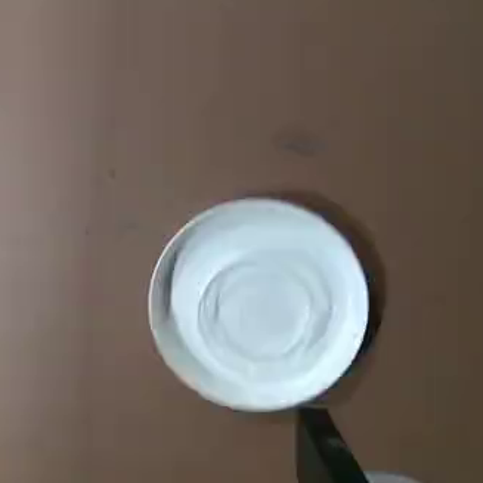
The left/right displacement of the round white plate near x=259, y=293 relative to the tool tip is 9.0 centimeters right.
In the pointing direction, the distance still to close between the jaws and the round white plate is 34.1 centimeters.
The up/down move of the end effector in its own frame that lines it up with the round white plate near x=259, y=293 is 5.5 centimeters down.
